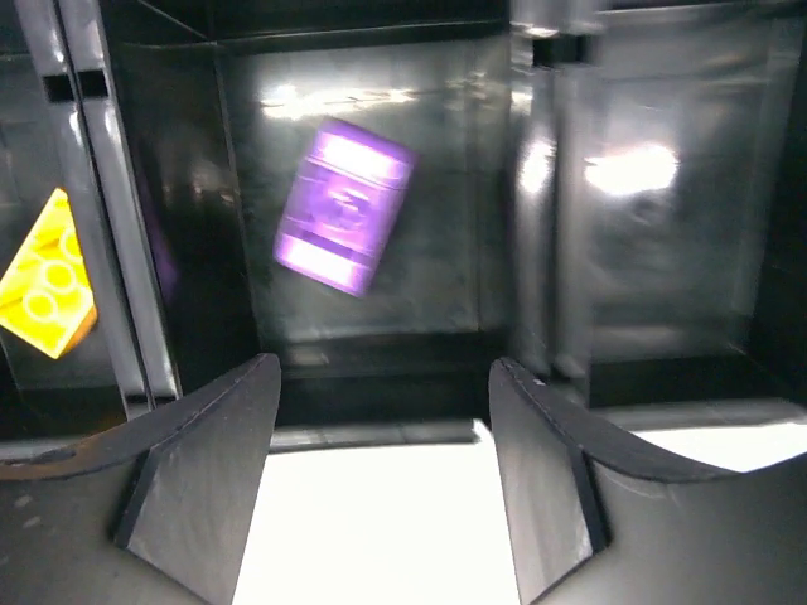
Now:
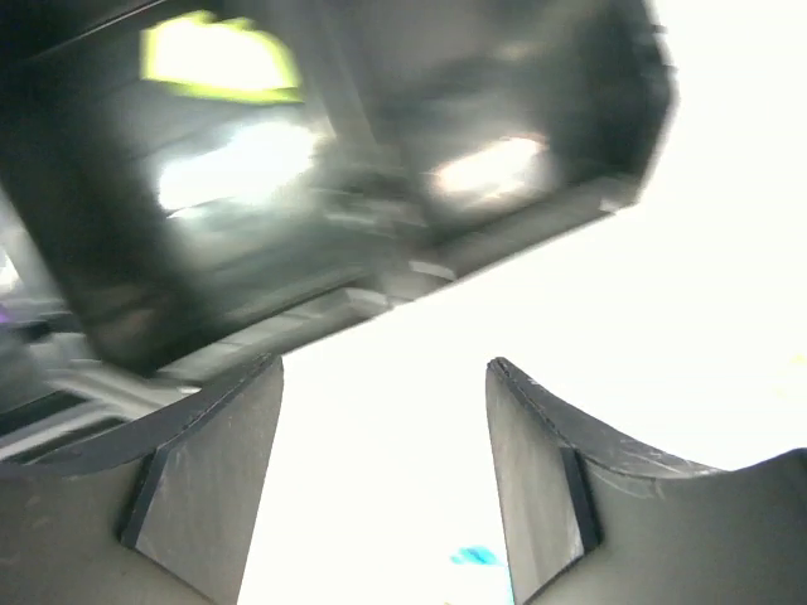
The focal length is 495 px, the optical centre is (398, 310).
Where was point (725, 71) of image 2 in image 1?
out of view
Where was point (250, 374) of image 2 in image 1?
on the gripper
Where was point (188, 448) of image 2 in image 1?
on the gripper
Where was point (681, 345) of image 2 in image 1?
out of view
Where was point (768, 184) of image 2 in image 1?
out of view
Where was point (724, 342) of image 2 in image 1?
out of view
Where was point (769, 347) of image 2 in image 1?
out of view
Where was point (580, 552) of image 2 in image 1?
on the gripper
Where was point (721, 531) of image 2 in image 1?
on the gripper
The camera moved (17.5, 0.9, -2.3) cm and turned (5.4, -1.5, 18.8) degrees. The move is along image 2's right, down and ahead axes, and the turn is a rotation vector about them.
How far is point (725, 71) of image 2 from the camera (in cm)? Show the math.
Same point in image 1: out of view, so can't triangulate
Depth ~ 23.8 cm
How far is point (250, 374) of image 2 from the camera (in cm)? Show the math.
Same point in image 1: it moves with the camera, so can't triangulate
Depth ~ 12.4 cm
